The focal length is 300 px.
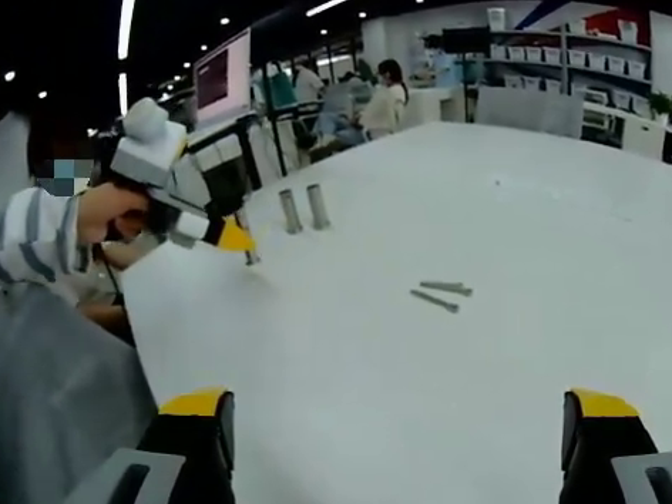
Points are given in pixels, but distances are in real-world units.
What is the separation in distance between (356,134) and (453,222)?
202.0 cm

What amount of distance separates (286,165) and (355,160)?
1622 mm

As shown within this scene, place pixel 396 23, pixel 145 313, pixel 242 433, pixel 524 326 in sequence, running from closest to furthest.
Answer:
pixel 242 433 < pixel 524 326 < pixel 145 313 < pixel 396 23

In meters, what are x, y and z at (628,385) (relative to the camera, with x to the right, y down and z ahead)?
(0.217, 0.103, 0.130)

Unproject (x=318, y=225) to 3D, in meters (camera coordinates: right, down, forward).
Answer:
(-0.027, -0.039, 0.446)

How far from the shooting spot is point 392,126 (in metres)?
2.144

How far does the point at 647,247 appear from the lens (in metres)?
0.241

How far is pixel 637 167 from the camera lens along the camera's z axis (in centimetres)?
46.9

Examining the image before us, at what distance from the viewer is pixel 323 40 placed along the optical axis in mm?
4787

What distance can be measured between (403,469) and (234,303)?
257 mm

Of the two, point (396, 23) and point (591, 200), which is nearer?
point (591, 200)

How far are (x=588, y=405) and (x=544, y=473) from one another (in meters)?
0.129

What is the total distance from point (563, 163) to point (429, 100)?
3021 millimetres

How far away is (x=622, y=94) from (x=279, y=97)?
14.982 ft

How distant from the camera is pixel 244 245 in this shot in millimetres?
309

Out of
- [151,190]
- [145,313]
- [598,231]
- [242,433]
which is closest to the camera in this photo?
[242,433]

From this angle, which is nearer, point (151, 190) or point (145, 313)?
point (151, 190)

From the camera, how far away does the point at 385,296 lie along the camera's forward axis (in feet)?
0.962

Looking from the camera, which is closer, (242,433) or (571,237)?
(242,433)

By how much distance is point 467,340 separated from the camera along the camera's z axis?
8.77 inches

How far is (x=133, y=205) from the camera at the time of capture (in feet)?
0.798

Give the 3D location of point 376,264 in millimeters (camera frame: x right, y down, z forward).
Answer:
(46, 14, 344)

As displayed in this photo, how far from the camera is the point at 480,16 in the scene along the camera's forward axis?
136.32 inches
